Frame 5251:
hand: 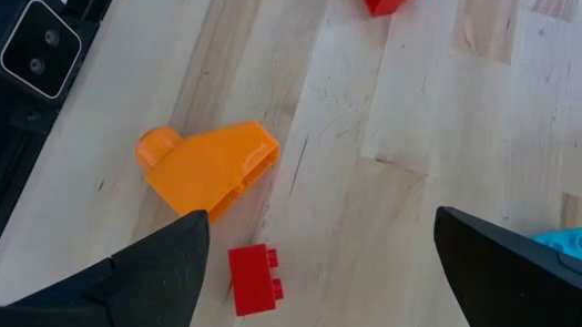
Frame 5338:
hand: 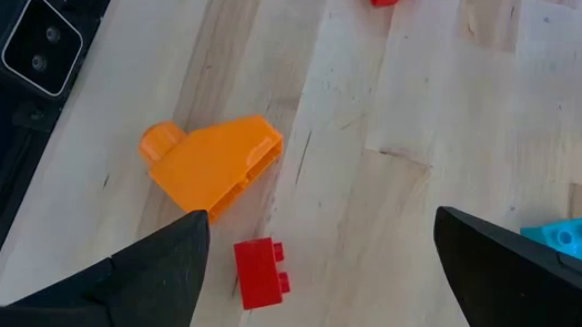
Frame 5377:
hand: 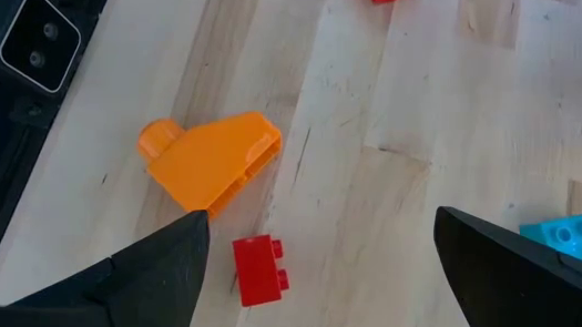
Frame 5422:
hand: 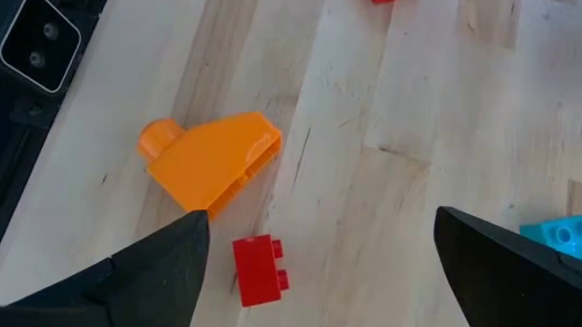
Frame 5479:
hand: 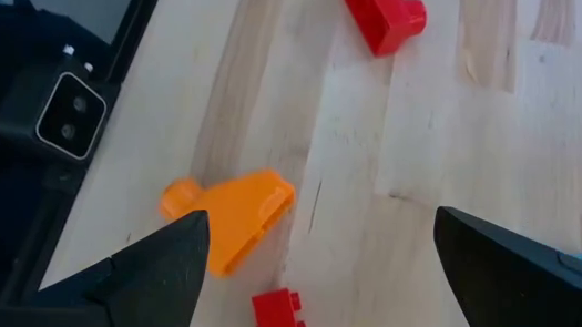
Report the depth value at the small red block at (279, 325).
about 7.1 inches
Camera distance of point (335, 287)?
about 8.4 inches
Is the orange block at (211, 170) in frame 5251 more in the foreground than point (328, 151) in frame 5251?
yes
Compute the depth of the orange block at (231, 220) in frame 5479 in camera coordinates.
about 7.7 inches
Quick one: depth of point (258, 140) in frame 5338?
about 7.5 inches
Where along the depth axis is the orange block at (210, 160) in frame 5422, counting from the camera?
about 7.4 inches
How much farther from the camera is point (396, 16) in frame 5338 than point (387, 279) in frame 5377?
1.7 inches
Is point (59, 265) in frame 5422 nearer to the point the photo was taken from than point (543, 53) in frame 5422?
yes
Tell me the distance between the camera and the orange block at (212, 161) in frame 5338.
about 7.4 inches
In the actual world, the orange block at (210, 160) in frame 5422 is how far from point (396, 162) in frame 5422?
about 4.4 inches
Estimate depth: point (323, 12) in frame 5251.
about 9.9 inches
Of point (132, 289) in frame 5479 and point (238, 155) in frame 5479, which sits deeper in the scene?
point (238, 155) in frame 5479
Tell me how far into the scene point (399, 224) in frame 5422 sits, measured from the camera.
about 8.4 inches
